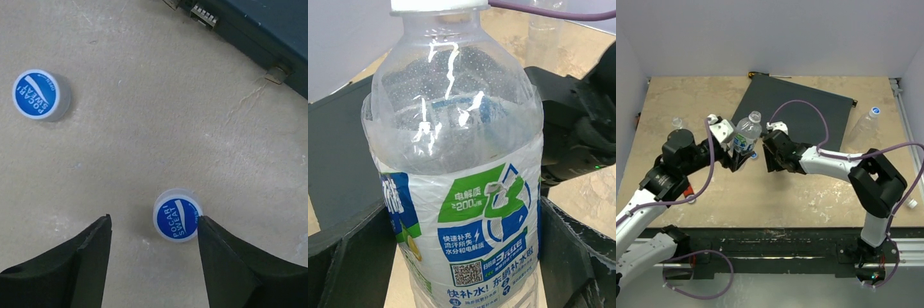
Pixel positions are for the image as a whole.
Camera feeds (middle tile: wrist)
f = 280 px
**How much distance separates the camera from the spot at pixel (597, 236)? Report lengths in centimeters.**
8.8

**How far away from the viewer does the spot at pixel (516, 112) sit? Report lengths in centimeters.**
8.9

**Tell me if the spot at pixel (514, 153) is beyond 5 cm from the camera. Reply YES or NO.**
YES

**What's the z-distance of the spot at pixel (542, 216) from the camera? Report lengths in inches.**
4.9

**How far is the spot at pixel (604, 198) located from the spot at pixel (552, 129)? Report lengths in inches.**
11.8

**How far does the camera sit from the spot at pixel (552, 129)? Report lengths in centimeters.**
19.3

